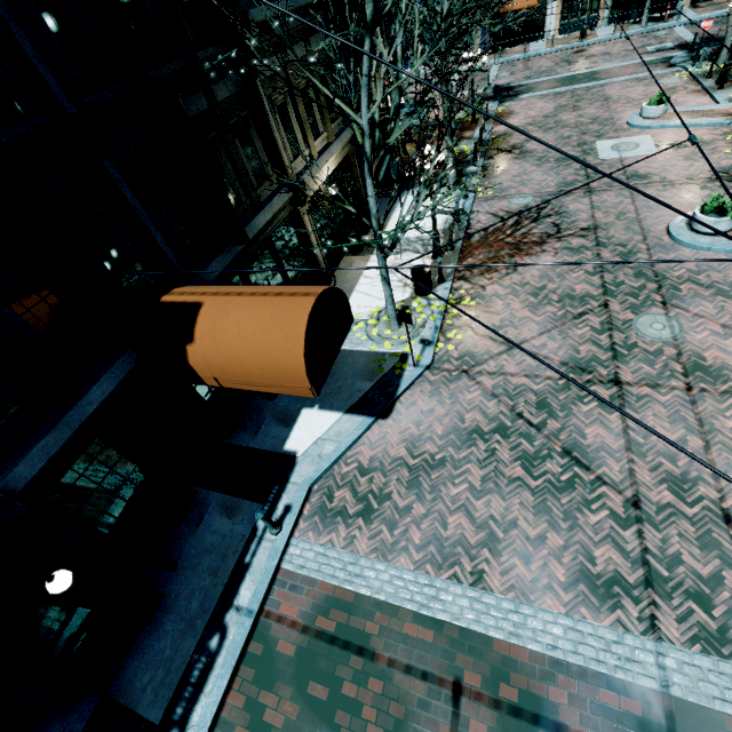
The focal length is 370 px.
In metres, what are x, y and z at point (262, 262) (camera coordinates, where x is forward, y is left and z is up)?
(10.67, 3.02, 3.02)

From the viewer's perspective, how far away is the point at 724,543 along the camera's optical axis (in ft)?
19.7

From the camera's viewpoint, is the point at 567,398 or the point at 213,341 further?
the point at 567,398

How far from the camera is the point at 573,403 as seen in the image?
27.3 feet

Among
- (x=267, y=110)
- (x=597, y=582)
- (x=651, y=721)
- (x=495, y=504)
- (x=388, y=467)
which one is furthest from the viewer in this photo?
(x=267, y=110)

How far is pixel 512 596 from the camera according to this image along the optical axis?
6188 millimetres

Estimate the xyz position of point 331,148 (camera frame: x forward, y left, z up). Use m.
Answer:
(12.67, 1.21, 7.54)

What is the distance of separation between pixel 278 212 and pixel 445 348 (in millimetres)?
6229

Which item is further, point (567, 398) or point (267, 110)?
point (267, 110)

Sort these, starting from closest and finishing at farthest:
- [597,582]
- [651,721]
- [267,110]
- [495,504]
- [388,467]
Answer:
[651,721], [597,582], [495,504], [388,467], [267,110]

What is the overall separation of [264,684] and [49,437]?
5.36 meters

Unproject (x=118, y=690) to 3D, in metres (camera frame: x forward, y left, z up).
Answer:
(6.45, 4.37, -5.72)

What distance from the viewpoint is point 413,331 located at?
35.8 ft

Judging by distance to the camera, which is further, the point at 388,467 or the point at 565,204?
the point at 565,204

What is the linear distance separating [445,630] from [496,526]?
199 centimetres

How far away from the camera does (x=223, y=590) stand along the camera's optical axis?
718 cm

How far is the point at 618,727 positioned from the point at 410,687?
2.83 meters

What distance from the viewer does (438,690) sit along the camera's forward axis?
5.61 m

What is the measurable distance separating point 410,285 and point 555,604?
946 cm

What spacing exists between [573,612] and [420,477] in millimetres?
3367

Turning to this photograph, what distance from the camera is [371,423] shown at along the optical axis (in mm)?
9078

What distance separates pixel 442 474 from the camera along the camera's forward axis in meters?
7.91

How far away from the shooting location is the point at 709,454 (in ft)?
22.9
